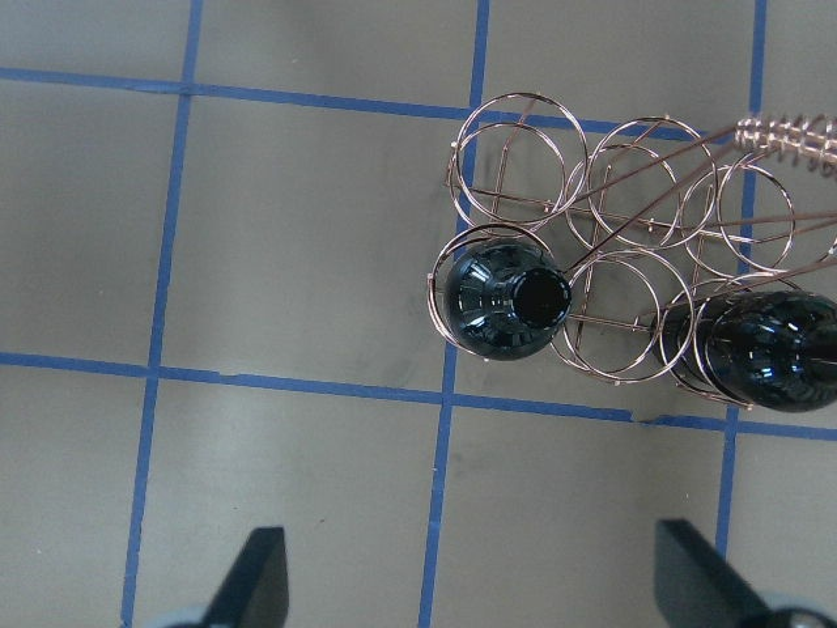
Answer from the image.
Specify the displacement of the fingertips to the bottle at (506, 293), resolved along the gripper's left-right, up-down and forward-back axes.
1. 2.4cm to the right, 5.8cm up and 10.4cm forward 2. 2.4cm to the right, 5.8cm down and 10.4cm forward 3. 2.4cm to the left, 5.8cm down and 10.4cm forward 4. 2.4cm to the left, 5.8cm up and 10.4cm forward
=> 1
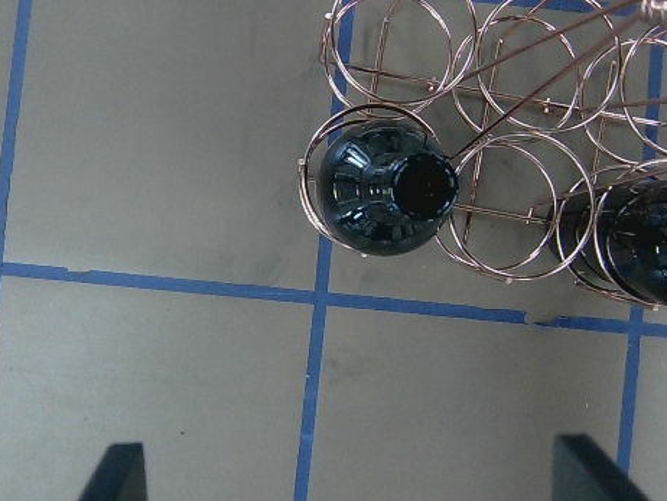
Specify the displacement of the fingertips to the bottle at (386, 178), resolved along the gripper's left-right, up-down and forward-back axes.
1. 2.3cm to the left, 6.1cm down and 10.3cm forward 2. 2.3cm to the right, 6.1cm down and 10.3cm forward 3. 2.3cm to the left, 6.1cm up and 10.3cm forward 4. 2.3cm to the right, 6.1cm up and 10.3cm forward
=> 4
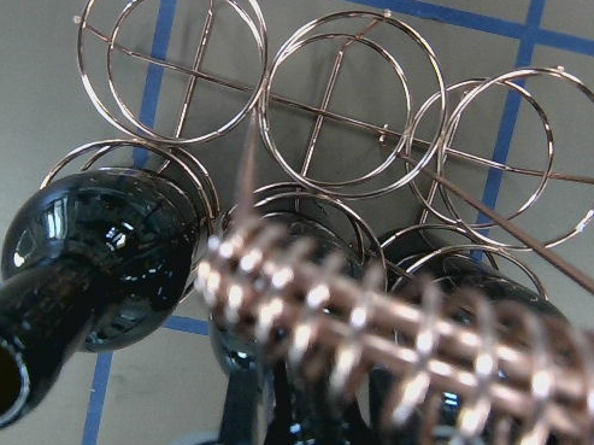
Specify the displacement of the fingertips to the bottle at (100, 247), resolved along the gripper's left-right, up-down and forward-back axes.
1. 7.1cm to the right, 3.9cm up and 3.6cm forward 2. 7.1cm to the left, 3.9cm up and 3.6cm forward 3. 7.1cm to the right, 3.9cm down and 3.6cm forward 4. 7.1cm to the left, 3.9cm down and 3.6cm forward
=> 2
